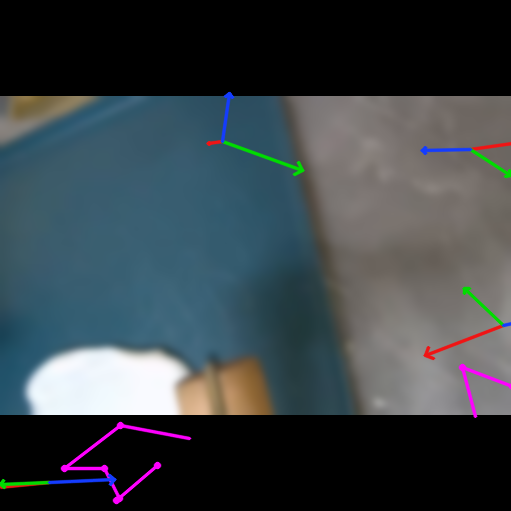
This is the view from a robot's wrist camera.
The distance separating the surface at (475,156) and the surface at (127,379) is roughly 24.2 cm.
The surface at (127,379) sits 28.4 cm from the camera.
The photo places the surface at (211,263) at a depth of 27.5 cm.
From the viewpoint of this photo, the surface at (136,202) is 30.1 cm away.
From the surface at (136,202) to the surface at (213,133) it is 7.1 cm.
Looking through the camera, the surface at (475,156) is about 23.5 cm away.
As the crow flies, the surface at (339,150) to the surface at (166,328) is 15.0 cm.
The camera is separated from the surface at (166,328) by 28.1 cm.
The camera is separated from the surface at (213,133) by 28.6 cm.
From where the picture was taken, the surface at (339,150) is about 25.9 cm away.
